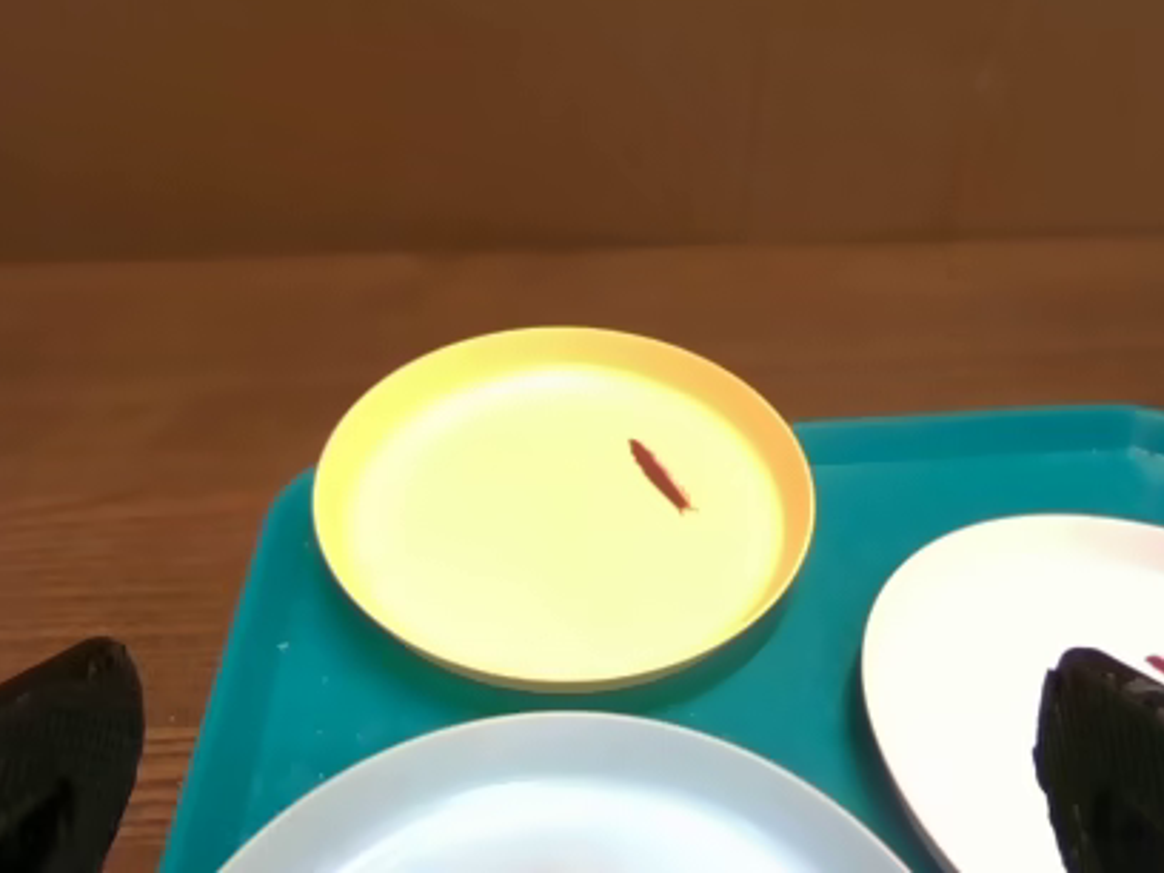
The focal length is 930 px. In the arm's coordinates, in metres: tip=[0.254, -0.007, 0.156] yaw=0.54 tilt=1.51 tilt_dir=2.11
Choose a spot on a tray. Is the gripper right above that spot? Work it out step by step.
Tray: at (323, 691)
Spot straight below the gripper: below the image
Offset right in the image: about -0.083 m
Offset up in the image: about 0.141 m
Image right, in the arm's axes = (cos(yaw), sin(yaw)) = (cos(0.54), sin(0.54)) = (0.858, 0.514)
Image up, in the arm's axes = (-sin(yaw), cos(yaw)) = (-0.514, 0.858)
Move = offset right * image right + offset up * image up = -0.083 * (0.858, 0.514) + 0.141 * (-0.514, 0.858) = (-0.144, 0.078) m
New position = tip + move = (0.254, -0.007) + (-0.144, 0.078) = (0.110, 0.071) m
Length of the move = sqrt((-0.144)^2 + 0.078^2) = 0.164 m
Lined up (within 0.02 m)? 0.164 >= 0.02, so no
